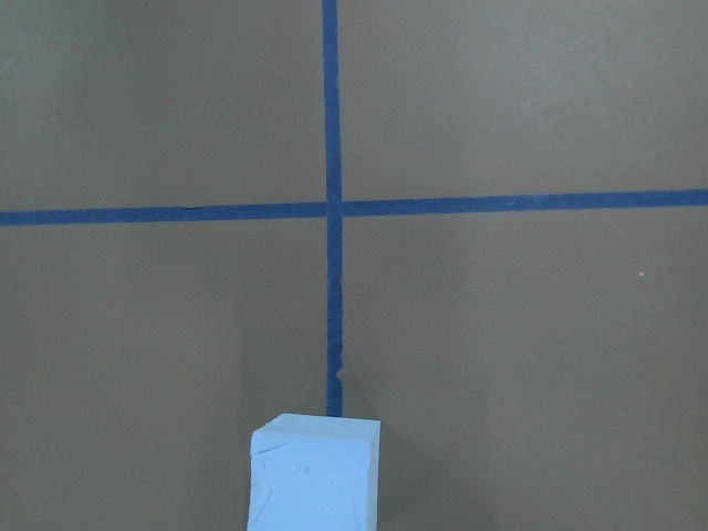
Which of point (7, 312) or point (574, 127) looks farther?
point (7, 312)

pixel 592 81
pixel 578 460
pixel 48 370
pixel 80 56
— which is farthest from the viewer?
pixel 80 56

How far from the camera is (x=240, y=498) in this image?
306 millimetres

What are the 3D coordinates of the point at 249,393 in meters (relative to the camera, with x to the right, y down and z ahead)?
(-0.064, 0.079, 0.312)

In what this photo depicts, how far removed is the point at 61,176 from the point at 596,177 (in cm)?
34.4

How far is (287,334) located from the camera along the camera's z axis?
0.313 m

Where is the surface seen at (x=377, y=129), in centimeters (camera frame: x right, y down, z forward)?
(1.5, -8.4, 32.0)

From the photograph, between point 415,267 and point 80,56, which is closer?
point 415,267

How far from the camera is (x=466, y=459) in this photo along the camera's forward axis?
0.959 ft

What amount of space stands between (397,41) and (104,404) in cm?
29.7

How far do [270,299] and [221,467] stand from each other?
4.16 inches

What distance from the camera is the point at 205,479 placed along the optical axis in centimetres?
30.9

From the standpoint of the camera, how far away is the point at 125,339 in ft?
1.069

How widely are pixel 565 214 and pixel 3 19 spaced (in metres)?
0.413

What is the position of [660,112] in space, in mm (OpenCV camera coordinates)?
(183, -90, 303)

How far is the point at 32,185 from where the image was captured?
1.138ft

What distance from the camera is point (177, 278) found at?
1.070 ft

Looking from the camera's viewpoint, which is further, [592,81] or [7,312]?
[7,312]

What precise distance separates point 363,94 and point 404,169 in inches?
2.21

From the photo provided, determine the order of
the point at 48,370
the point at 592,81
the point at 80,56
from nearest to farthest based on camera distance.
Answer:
1. the point at 592,81
2. the point at 48,370
3. the point at 80,56

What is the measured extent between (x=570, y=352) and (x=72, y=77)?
37.3 centimetres

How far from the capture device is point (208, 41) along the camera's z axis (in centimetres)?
34.4

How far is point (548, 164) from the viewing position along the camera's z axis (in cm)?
30.5
